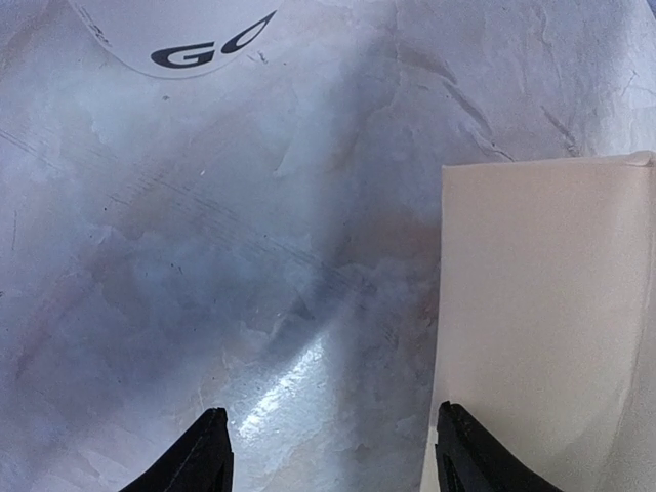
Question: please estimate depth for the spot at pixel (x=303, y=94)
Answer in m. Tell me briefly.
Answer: 0.123 m from the camera.

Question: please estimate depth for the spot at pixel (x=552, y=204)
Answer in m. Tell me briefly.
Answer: 0.076 m from the camera.

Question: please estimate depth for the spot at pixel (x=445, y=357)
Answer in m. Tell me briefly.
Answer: 0.103 m from the camera.

